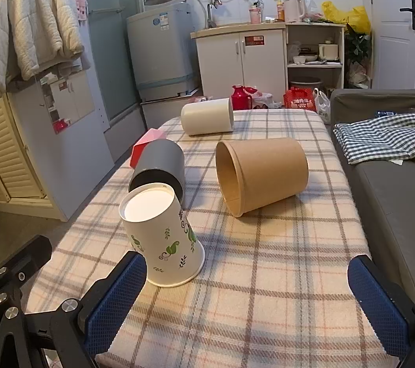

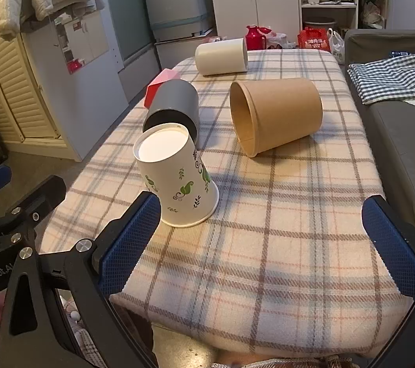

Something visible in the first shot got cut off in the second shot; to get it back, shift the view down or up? up
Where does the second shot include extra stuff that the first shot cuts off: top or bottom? bottom
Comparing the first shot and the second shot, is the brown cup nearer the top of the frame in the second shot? yes
